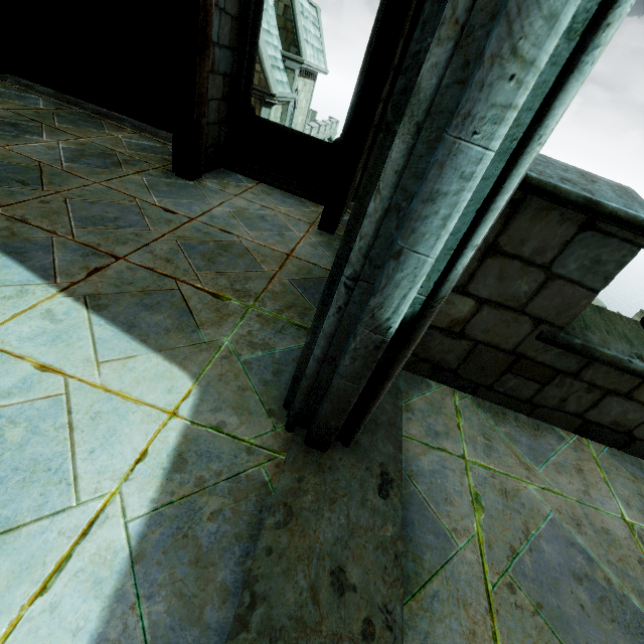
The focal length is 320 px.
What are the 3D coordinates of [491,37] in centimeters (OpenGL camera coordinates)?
(43, 72, -82)

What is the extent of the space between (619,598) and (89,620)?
2582mm

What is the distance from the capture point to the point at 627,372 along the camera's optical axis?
2324mm

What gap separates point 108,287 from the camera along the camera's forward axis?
2484 mm

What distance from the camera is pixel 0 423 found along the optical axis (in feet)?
5.08

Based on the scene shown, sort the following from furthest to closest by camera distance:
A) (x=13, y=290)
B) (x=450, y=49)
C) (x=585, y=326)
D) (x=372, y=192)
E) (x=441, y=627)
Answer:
(x=585, y=326) > (x=13, y=290) > (x=441, y=627) > (x=372, y=192) > (x=450, y=49)

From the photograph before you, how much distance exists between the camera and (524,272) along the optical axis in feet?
6.91

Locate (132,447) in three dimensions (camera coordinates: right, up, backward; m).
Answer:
(-0.96, -0.64, -1.64)

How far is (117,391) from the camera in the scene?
1.84 metres

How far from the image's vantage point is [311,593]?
1347 mm

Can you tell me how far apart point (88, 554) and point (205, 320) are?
1.55m

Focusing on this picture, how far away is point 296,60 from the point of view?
1648cm

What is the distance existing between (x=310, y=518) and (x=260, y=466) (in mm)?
377

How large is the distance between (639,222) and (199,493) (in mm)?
2754

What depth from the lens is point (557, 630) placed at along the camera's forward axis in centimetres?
156

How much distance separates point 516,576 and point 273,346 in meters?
1.99

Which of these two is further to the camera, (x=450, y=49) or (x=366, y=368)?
(x=366, y=368)

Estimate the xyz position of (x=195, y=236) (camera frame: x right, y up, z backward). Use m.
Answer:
(-1.36, 0.92, -3.48)

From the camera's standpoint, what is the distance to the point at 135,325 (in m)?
2.27

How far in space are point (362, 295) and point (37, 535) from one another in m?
1.62

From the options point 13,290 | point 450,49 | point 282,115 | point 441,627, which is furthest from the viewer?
point 282,115

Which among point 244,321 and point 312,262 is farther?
point 312,262

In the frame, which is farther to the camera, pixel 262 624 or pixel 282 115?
pixel 282 115
